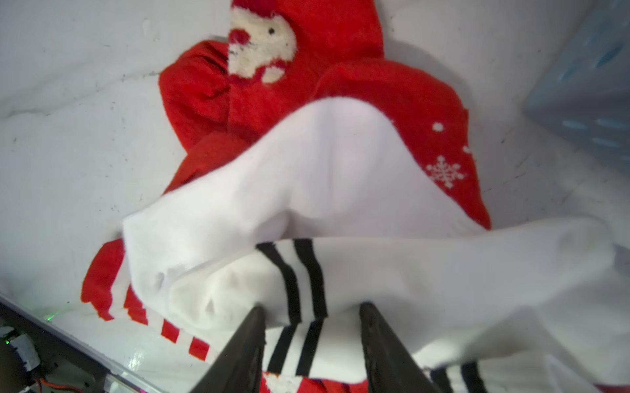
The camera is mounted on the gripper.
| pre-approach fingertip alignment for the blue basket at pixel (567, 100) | 105 millimeters right; 79 millimeters up |
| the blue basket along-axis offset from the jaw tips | 36 millimeters |
